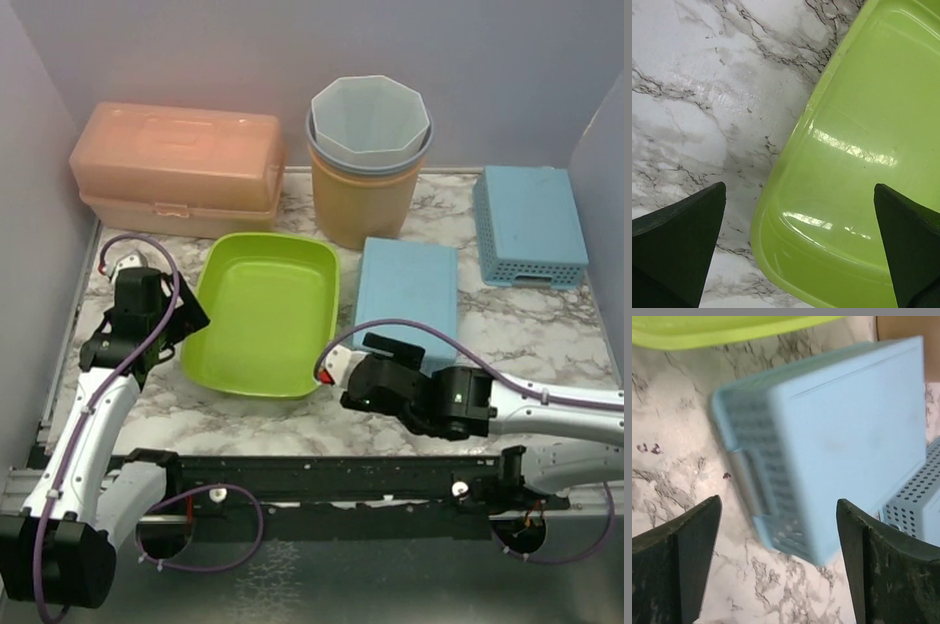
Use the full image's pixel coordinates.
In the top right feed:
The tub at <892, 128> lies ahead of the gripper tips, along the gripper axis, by 14.9 cm.
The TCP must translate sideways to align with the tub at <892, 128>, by 11.0 cm to the right.
